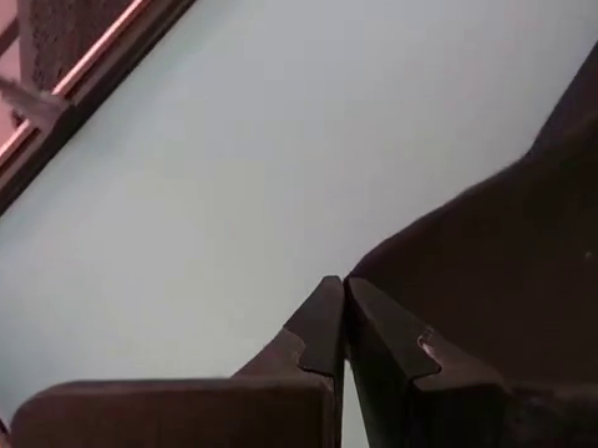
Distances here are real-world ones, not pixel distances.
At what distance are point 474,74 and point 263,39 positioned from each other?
149 mm

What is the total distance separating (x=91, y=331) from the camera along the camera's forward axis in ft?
0.889

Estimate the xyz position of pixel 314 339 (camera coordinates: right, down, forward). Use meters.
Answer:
(0.003, 0.020, 0.070)

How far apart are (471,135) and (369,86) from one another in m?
0.074

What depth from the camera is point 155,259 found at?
27.4cm

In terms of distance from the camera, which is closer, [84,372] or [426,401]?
[426,401]

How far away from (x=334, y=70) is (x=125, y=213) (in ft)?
0.582

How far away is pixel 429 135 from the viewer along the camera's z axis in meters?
0.258

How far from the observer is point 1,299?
0.944 feet

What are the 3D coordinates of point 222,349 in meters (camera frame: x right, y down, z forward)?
(-0.048, 0.078, 0.253)

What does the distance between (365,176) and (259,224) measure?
0.076 m

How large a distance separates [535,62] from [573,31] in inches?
1.28

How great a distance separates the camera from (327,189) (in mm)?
263

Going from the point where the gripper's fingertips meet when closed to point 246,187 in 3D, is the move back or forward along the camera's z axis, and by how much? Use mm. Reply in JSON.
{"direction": "forward", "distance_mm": 164}

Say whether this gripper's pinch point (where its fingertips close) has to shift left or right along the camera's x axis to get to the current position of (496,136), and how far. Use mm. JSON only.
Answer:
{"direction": "right", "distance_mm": 112}

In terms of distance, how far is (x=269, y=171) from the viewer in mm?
273

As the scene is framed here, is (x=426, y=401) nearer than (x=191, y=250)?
Yes

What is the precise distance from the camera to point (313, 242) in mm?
257

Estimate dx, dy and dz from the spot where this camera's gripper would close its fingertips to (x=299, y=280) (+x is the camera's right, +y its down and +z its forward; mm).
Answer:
(-12, 16, 144)

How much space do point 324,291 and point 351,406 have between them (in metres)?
0.165

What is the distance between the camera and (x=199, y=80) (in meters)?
0.298

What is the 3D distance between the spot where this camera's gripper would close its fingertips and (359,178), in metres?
0.162

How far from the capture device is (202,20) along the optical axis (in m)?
0.309

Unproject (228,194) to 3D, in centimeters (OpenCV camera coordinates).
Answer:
(-4.7, -2.0, 27.5)

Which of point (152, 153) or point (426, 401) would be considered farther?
point (152, 153)
